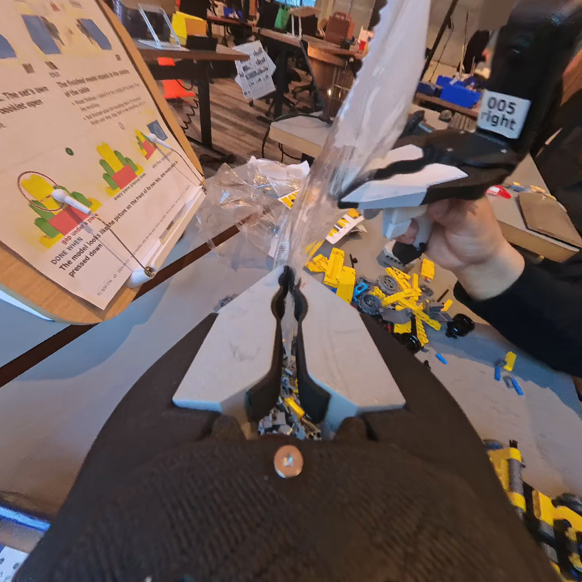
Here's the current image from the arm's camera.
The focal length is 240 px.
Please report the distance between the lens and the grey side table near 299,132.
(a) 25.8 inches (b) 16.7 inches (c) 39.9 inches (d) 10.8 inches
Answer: (a)
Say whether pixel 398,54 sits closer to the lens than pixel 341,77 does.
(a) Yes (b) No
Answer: (a)
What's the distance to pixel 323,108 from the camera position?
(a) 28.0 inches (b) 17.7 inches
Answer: (a)
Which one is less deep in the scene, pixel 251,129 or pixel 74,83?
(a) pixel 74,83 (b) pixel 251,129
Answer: (a)
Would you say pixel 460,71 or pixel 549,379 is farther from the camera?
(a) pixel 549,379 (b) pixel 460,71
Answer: (b)
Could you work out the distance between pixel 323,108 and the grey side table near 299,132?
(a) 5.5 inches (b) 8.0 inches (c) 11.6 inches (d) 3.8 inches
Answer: (a)
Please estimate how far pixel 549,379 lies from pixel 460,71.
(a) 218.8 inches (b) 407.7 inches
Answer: (a)
